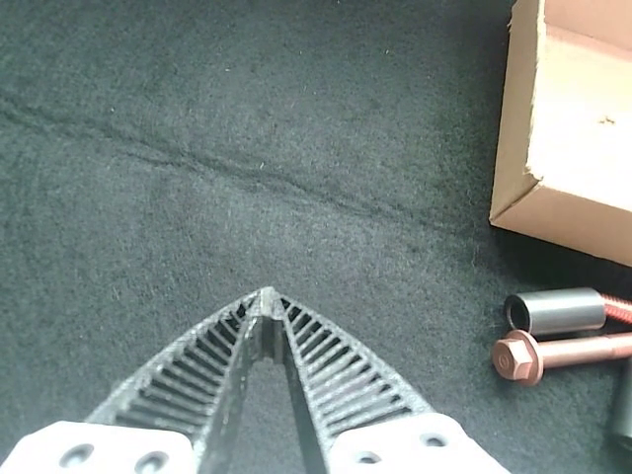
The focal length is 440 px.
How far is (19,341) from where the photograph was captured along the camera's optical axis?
0.154m

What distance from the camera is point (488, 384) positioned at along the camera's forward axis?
0.165 meters

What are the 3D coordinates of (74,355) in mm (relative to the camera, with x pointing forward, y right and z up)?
(154, -82, -40)

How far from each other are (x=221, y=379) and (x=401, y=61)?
18.8 cm

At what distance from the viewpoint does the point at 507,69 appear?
0.222 m

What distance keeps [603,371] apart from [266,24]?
0.215 m

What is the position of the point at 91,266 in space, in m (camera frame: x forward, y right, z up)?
(0.166, -0.083, -0.010)

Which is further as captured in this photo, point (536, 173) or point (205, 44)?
point (205, 44)

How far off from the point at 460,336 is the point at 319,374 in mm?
93

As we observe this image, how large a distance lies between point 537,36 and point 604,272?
0.103 metres

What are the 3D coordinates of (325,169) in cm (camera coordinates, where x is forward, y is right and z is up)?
(19.4, 0.5, 3.0)

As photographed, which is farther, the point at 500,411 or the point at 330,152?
the point at 330,152

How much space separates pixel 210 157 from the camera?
0.623 ft

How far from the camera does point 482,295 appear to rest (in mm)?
179

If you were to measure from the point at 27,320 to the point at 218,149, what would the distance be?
0.315 feet

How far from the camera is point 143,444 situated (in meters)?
0.072

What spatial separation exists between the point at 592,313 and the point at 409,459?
0.426 feet

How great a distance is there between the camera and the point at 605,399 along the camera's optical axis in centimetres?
16.7

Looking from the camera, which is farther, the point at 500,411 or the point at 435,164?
the point at 435,164

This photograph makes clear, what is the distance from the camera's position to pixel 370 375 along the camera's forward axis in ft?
0.310

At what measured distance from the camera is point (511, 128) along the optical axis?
0.637 feet
